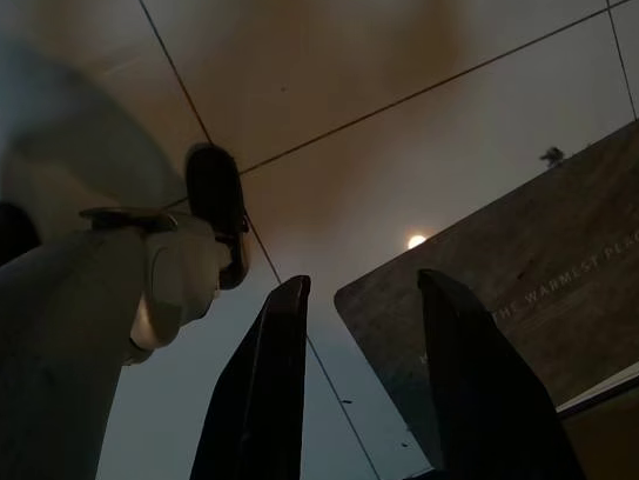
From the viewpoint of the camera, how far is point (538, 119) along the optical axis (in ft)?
1.988

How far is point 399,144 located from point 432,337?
52.6 cm

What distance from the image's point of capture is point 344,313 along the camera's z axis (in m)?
0.655

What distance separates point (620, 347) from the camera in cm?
69.8

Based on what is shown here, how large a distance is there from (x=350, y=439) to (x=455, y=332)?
0.676 m

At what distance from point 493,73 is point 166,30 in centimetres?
39.9

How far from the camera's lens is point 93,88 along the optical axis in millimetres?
548

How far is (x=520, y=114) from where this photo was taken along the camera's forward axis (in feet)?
1.977

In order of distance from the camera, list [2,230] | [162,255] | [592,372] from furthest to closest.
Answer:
[592,372], [2,230], [162,255]

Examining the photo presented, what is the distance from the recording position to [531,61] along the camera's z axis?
585mm

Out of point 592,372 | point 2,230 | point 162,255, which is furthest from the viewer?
point 592,372

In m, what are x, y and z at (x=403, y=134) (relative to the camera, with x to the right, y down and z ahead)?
(0.106, -0.133, 0.597)

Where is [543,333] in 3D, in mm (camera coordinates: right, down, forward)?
(322, 134, 685)

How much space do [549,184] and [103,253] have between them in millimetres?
585

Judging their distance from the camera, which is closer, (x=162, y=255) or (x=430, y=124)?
(x=162, y=255)

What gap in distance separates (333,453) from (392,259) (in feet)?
0.993

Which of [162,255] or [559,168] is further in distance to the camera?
[559,168]

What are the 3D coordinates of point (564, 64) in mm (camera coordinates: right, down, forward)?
(311, -223, 589)

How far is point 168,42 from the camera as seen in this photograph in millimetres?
544

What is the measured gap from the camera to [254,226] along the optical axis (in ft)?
1.998

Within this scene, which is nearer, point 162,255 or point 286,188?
point 162,255

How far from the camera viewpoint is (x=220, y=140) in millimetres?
577

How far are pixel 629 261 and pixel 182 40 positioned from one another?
662 mm
